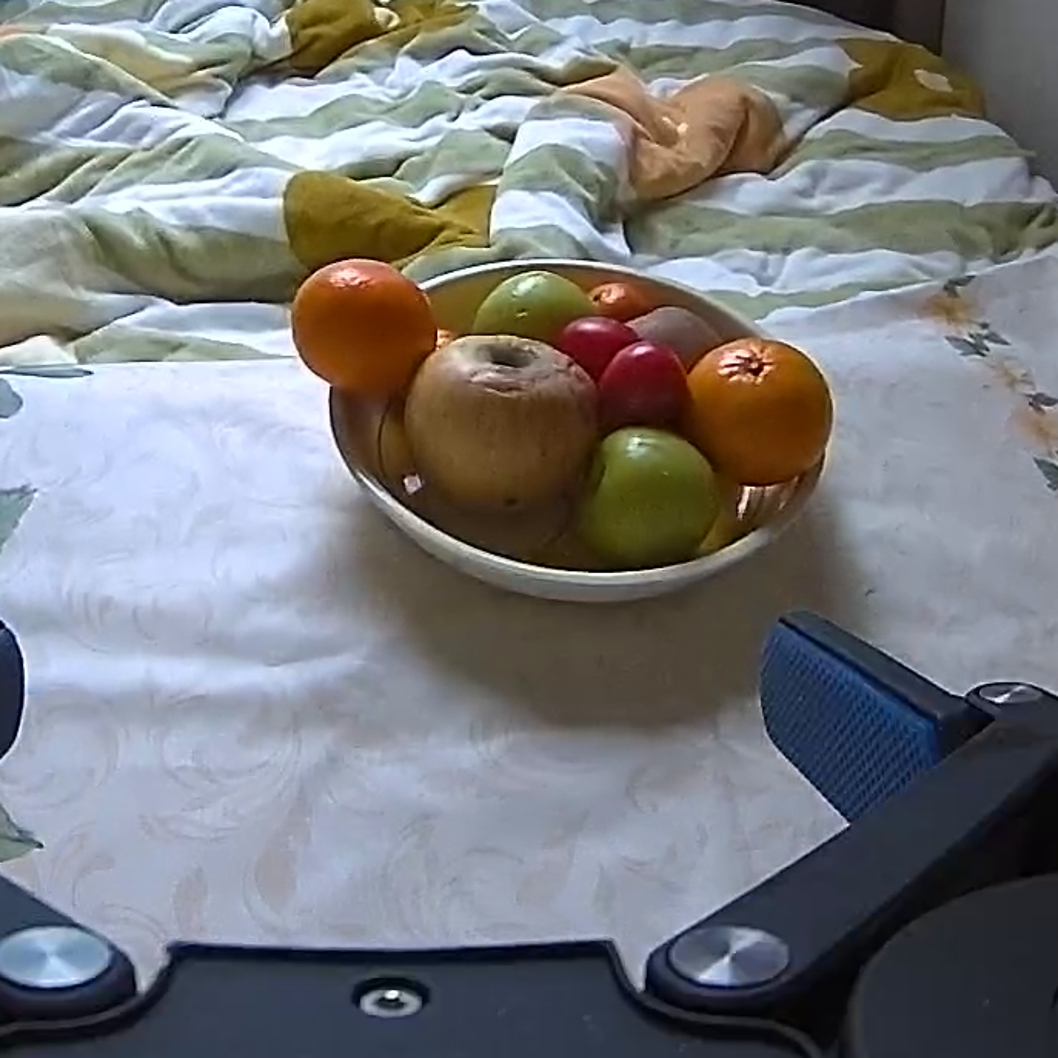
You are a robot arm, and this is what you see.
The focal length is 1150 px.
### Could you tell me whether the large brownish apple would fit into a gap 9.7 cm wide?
Yes

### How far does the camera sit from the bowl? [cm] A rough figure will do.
42 cm

